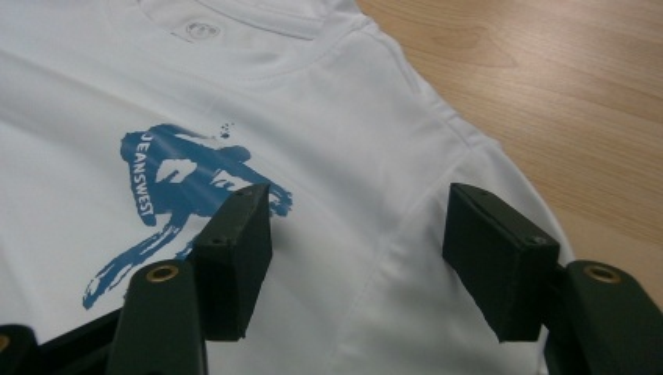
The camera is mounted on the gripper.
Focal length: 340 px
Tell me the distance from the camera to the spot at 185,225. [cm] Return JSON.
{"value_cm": 10.1}
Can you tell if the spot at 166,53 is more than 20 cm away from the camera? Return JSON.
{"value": false}
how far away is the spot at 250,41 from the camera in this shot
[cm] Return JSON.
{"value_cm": 15.9}
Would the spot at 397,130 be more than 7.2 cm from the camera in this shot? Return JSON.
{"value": true}
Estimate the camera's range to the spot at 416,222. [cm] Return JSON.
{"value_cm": 9.6}
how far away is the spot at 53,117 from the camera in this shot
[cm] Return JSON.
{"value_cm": 13.3}
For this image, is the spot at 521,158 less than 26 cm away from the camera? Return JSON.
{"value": true}
